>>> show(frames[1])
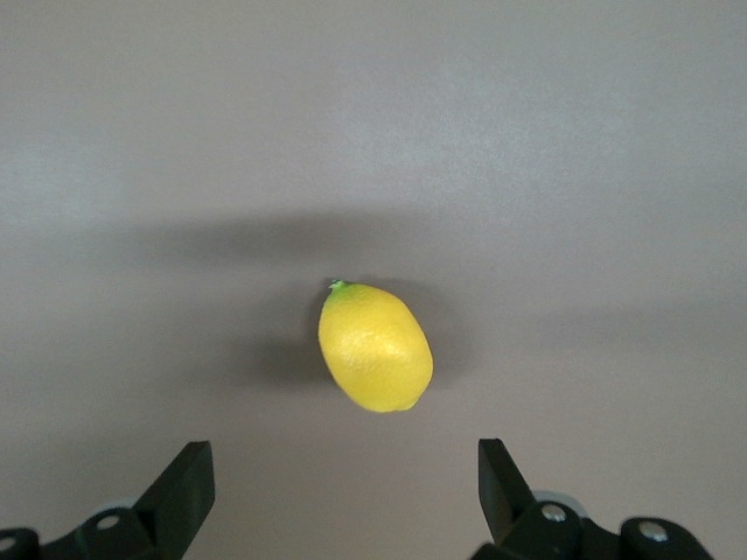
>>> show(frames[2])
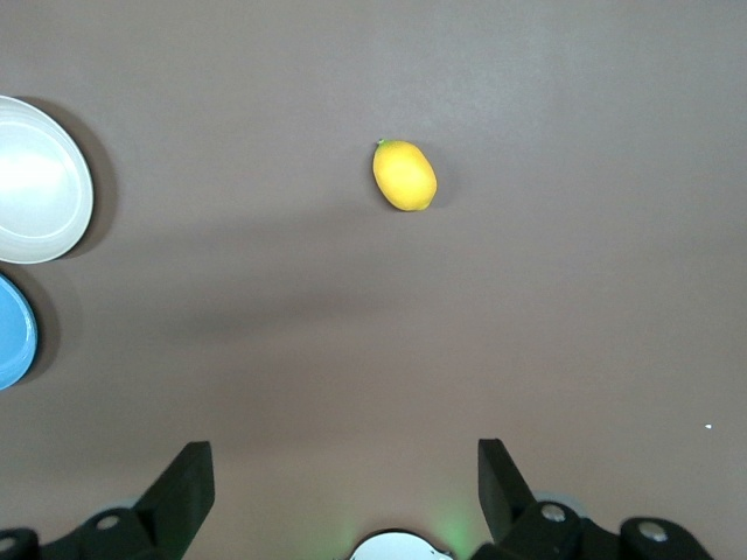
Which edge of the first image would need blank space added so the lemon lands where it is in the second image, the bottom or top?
bottom
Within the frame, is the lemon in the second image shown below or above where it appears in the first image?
above
